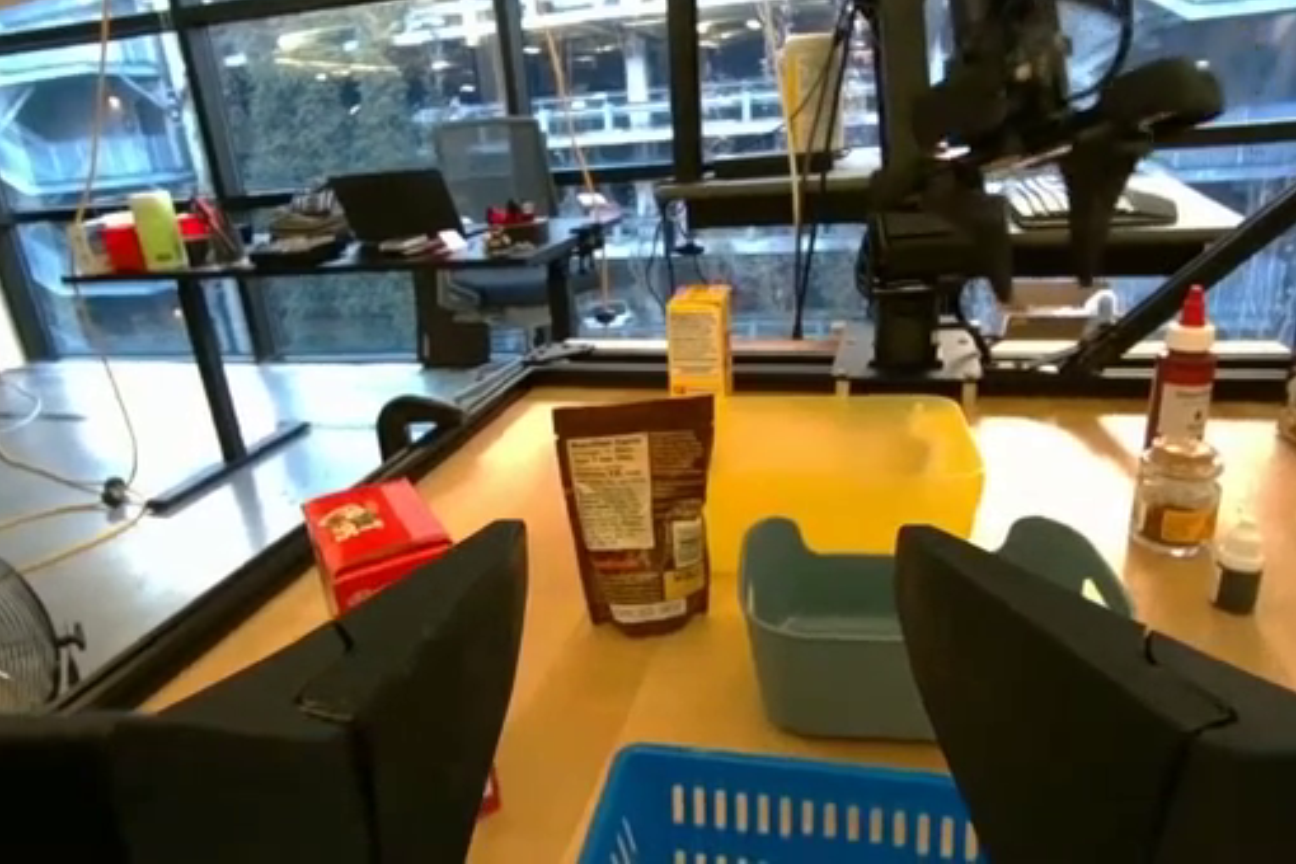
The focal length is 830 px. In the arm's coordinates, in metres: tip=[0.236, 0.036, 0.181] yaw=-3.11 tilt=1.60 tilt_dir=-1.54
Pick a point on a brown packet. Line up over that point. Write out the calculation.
Brown packet: at (634, 445)
Going straight down, the gripper lands: below the image
Error right in the image ≈ -0.014 m
Error up in the image ≈ 0.280 m
Image right, in the arm's axes = (cos(yaw), sin(yaw)) = (cos(-3.11), sin(-3.11)) = (-1.000, -0.032)
Image up, in the arm's axes = (-sin(yaw), cos(yaw)) = (0.032, -1.000)
Move = error right × image right + error up × image up = -0.014 × (-1.000, -0.032) + 0.280 × (0.032, -1.000) = (0.023, -0.280) m
New position = tip + move = (0.236, 0.036) + (0.023, -0.280) = (0.259, -0.244) m
Length of the move = √(0.023² + (-0.280)²) = 0.281 m
Lined up to begin with (within 0.02 m)? 0.281 ≥ 0.02, so no
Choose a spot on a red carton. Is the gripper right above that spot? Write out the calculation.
Red carton: at (379, 537)
Going straight down, the gripper lands: below the image
Error right in the image ≈ -0.103 m
Error up in the image ≈ 0.163 m
Image right, in the arm's axes = (cos(yaw), sin(yaw)) = (cos(-3.11), sin(-3.11)) = (-1.000, -0.032)
Image up, in the arm's axes = (-sin(yaw), cos(yaw)) = (0.032, -1.000)
Move = error right × image right + error up × image up = -0.103 × (-1.000, -0.032) + 0.163 × (0.032, -1.000) = (0.108, -0.160) m
New position = tip + move = (0.236, 0.036) + (0.108, -0.160) = (0.344, -0.124) m
Length of the move = √(0.108² + (-0.160)²) = 0.193 m
Lined up (within 0.02 m)? 0.193 ≥ 0.02, so no
